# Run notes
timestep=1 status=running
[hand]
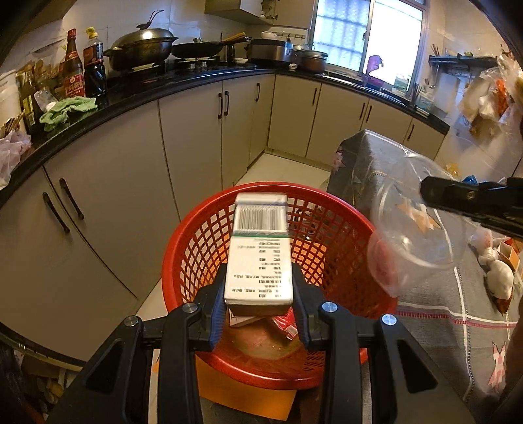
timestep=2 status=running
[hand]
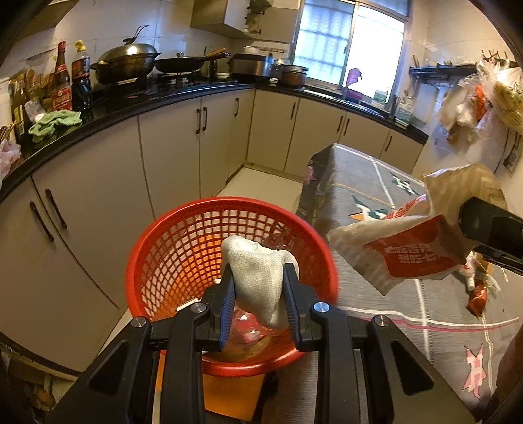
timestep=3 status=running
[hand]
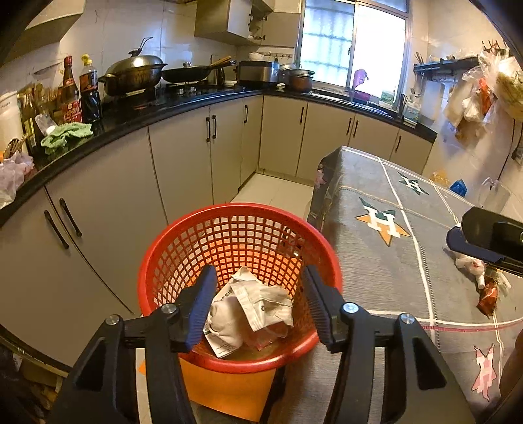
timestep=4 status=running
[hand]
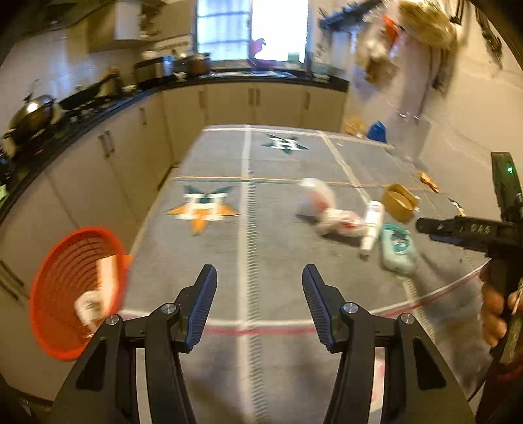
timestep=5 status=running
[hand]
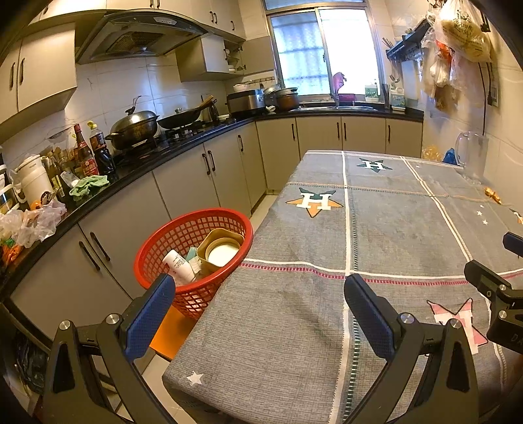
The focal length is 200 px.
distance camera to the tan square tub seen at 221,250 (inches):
12
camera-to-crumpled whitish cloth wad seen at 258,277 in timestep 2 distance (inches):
4
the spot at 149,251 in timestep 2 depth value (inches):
8
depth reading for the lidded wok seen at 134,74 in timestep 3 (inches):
21
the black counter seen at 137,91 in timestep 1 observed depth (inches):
16
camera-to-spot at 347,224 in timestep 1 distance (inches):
8
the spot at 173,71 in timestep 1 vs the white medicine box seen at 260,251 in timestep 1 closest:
white medicine box seen at 260,251 in timestep 1
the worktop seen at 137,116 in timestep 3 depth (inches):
20
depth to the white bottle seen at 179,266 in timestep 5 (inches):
12
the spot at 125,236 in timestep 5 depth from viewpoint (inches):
25
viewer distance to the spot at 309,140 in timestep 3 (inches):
58
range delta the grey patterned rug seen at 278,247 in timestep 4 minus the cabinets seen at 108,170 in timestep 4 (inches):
-21
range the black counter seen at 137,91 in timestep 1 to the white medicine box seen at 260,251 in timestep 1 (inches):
24
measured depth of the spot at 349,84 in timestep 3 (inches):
60
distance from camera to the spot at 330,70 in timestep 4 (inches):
54
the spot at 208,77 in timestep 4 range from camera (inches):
47
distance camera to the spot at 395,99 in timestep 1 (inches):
48
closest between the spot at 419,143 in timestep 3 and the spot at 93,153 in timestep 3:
spot at 93,153 in timestep 3
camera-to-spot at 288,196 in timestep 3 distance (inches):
63
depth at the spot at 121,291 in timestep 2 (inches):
25
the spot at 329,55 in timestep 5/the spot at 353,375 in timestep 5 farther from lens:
spot at 329,55 in timestep 5
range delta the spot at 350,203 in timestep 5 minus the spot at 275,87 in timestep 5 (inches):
-54
